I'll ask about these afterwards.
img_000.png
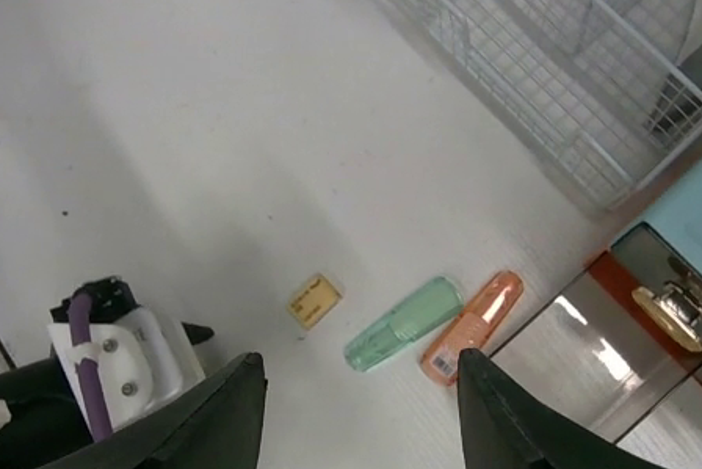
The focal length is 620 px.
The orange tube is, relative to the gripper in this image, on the right.
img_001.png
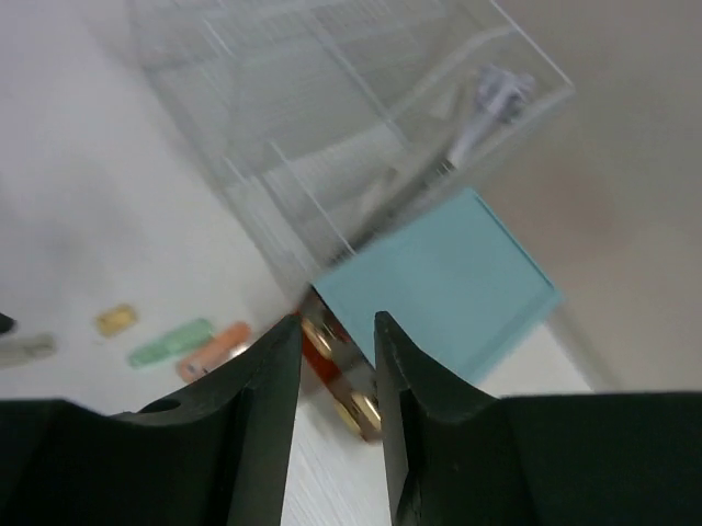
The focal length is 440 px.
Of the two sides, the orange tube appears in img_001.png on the left.
